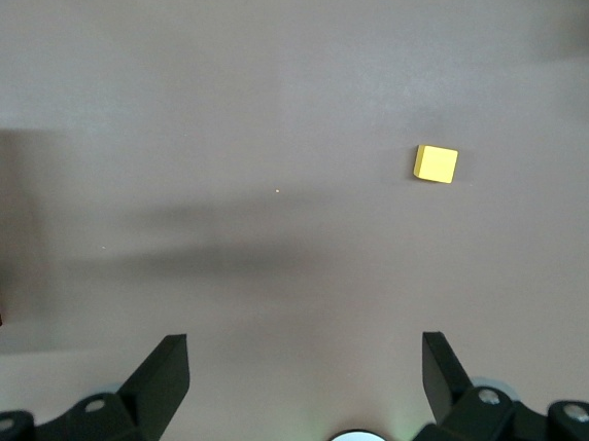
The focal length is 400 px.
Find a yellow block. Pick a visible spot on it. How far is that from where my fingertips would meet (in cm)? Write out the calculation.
Where the fingertips would meet: at (305, 340), depth: about 16.4 cm
Yellow block: at (436, 162), depth: about 58.8 cm
Forward = object depth - fingertip depth = 58.8 - 16.4 = 42.4 cm
Right of the fingertips: about 16.4 cm
Down from the fingertips: about -10.9 cm
Total distance = sqrt(forward^2 + right^2 + down^2) = sqrt(42.4^2 + 16.4^2 + (-10.9)^2) = 46.7 cm
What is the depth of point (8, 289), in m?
0.693
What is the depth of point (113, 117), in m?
0.636
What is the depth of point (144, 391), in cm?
11.5
